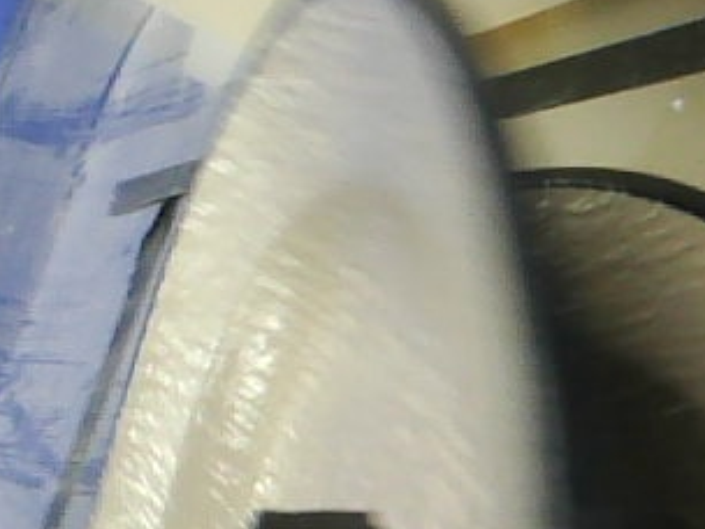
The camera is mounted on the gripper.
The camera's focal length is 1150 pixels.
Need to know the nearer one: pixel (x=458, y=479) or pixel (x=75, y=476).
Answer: Pixel (x=458, y=479).
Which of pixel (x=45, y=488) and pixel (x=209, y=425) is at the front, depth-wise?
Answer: Pixel (x=209, y=425).
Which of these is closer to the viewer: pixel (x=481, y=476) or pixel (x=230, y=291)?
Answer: Pixel (x=481, y=476).
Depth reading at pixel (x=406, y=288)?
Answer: 18.6 cm.
